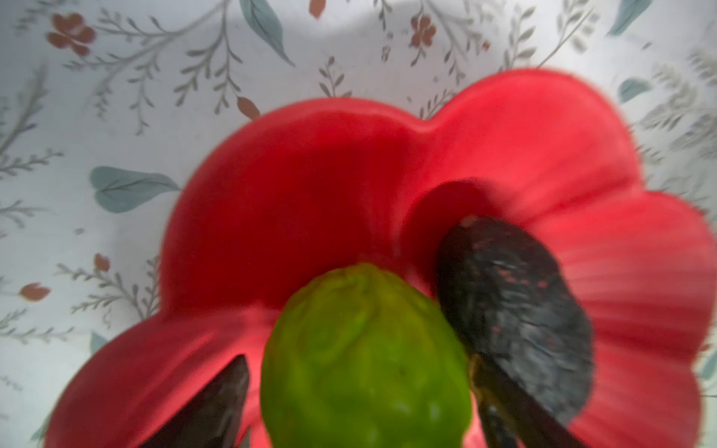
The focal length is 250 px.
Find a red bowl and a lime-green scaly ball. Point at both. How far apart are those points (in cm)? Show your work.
Red bowl: at (340, 182), depth ≈ 8.9 cm
Lime-green scaly ball: at (364, 377), depth ≈ 6.6 cm
Gap across the image ≈ 5.2 cm
Depth gap = 8.9 - 6.6 = 2.3 cm
Straight-line distance = √(gap across the image² + depth gap²) = √(5.2² + 2.3²) = 5.7 cm
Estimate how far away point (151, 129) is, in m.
0.103
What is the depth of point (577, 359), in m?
0.090
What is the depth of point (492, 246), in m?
0.091
